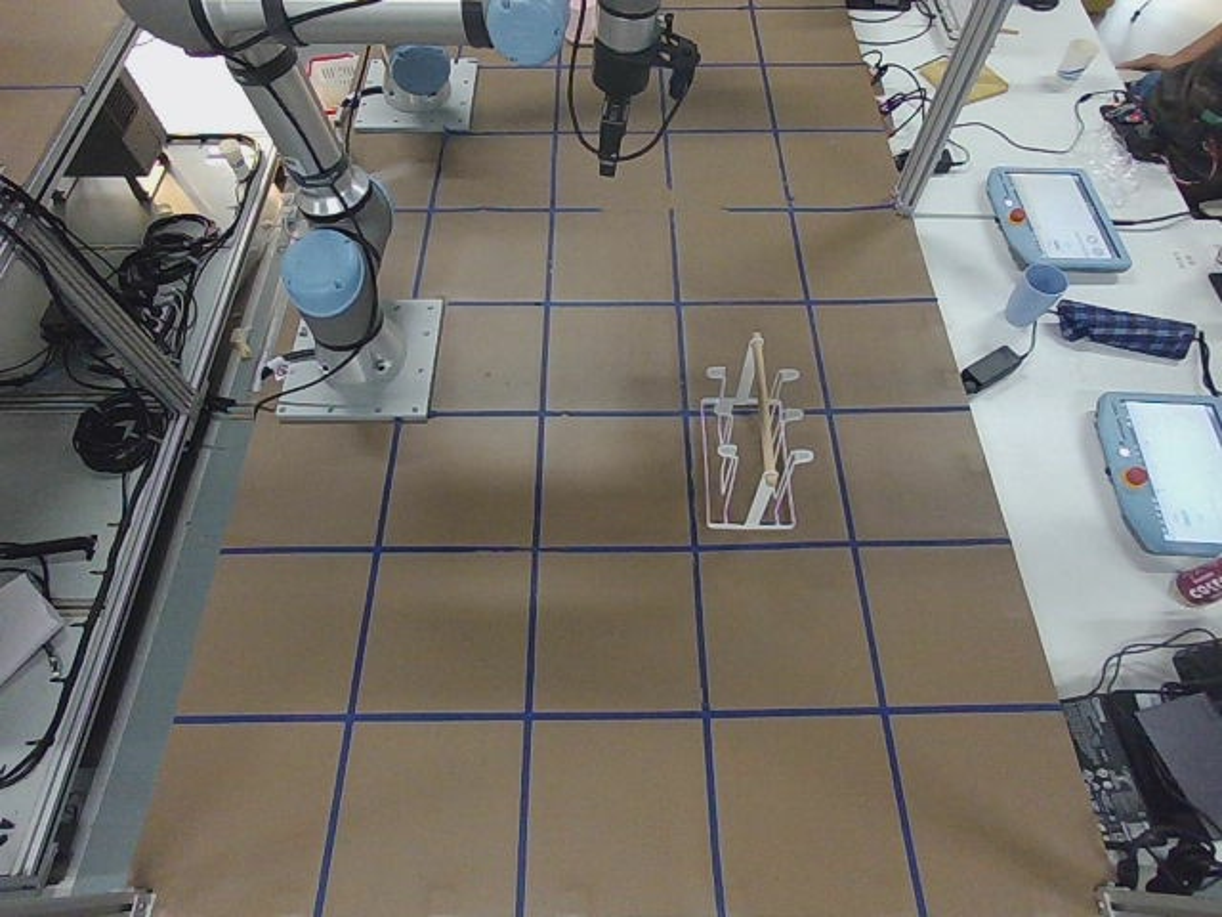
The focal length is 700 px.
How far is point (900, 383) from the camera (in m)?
1.201
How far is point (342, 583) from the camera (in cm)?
103.5
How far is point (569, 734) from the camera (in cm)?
93.2
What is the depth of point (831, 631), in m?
0.999
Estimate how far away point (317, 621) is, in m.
1.008
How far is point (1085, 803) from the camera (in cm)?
89.4
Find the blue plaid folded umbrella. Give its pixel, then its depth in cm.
(1083, 323), 132.5 cm
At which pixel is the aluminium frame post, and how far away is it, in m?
(980, 39), 1.098 m
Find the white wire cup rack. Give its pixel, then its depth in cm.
(747, 461), 112.6 cm
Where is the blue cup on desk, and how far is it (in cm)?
(1039, 287), 130.3 cm
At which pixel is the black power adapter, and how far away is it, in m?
(1003, 358), 1.302 m
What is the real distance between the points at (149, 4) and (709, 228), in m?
0.957
